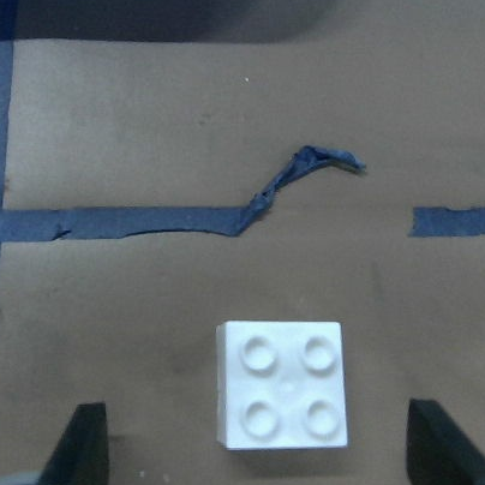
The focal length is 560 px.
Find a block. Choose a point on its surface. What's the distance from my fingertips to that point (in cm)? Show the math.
Where the fingertips would meet: pixel (254, 420), depth ≈ 16.0 cm
Block: pixel (279, 369), depth ≈ 14.9 cm
Forward = object depth − fingertip depth = 14.9 − 16.0 = -1.1 cm
Right of the fingertips ≈ 0.6 cm
Down from the fingertips ≈ -1.8 cm
Distance = √(forward² + right² + down²) = √((-1.1)² + 0.6² + (-1.8)²) = 2.2 cm
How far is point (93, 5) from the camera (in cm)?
19.0
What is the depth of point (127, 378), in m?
0.161
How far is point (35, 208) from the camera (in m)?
0.171
